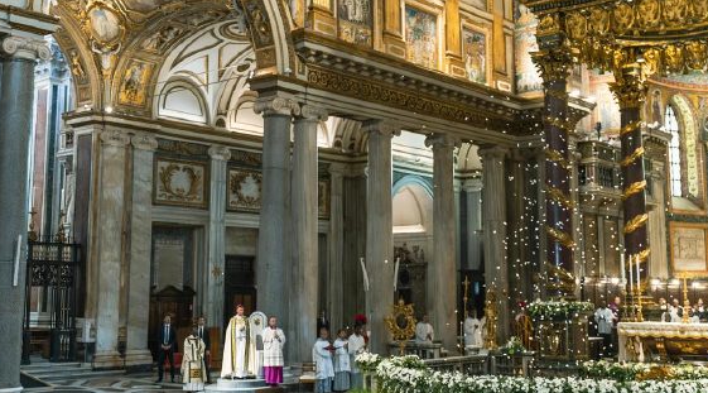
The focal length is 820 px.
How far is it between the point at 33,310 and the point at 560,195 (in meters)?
15.2

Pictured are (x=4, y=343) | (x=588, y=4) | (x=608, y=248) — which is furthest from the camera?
(x=608, y=248)

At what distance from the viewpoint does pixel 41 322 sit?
72.4 ft

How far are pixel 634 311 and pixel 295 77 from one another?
8287 mm

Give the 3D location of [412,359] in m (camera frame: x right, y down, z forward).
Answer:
(0.82, 2.31, 11.76)

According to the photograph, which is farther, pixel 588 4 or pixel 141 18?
pixel 141 18

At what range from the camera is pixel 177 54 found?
2257cm

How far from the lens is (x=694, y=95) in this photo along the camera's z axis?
28.8 m

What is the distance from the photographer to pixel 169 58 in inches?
881

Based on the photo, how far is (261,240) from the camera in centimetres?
1694

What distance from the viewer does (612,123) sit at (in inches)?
1028

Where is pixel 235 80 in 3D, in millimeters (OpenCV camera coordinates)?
(-3459, -3385, 23868)

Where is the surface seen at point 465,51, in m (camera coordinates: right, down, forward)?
(2.92, -3.83, 22.00)

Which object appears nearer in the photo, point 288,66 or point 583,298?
point 288,66

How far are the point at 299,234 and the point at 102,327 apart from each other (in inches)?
255

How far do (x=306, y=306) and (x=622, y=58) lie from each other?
817 centimetres

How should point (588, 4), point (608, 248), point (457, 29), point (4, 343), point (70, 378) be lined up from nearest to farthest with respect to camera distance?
1. point (4, 343)
2. point (588, 4)
3. point (70, 378)
4. point (457, 29)
5. point (608, 248)

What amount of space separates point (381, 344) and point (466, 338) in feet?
12.4

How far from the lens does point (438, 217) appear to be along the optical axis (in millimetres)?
20951

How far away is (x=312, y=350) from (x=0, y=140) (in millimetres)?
7578

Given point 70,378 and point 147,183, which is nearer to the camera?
point 70,378

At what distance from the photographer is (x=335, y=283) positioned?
84.5 ft

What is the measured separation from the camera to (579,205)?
971 inches
